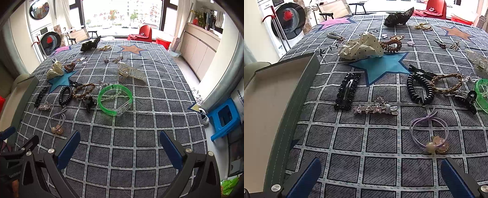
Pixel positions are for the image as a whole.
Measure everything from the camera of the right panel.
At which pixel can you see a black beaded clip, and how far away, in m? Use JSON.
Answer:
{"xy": [347, 91], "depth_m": 0.229}

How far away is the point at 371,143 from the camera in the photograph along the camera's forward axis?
0.17 metres

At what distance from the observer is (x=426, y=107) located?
0.639ft

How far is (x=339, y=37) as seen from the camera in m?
0.40

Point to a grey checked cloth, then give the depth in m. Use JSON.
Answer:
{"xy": [378, 178], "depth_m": 0.139}

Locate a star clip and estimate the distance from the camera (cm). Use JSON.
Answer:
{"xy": [374, 107], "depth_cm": 19.9}

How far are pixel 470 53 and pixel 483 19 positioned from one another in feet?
6.32

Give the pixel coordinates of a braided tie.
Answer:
(447, 83)

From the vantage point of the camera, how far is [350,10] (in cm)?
158.9

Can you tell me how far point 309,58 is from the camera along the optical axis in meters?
0.29

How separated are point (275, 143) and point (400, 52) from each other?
0.953ft

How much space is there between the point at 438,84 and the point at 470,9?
2111 mm

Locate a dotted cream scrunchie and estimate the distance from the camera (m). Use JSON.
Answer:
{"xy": [361, 47], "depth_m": 0.259}

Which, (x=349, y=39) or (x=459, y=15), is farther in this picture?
(x=459, y=15)

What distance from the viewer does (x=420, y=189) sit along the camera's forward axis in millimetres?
122

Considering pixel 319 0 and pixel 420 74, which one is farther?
pixel 319 0

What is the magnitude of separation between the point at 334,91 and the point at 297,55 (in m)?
0.23

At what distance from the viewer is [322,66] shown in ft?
0.99

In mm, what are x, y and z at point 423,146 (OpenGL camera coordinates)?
(66, -55, -152)

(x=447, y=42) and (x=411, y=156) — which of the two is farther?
(x=447, y=42)

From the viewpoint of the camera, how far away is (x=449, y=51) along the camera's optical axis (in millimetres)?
296

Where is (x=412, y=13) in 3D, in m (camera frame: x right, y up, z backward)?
(0.138, 0.280, -0.385)

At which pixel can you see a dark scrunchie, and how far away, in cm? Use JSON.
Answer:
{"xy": [398, 17], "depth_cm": 39.9}
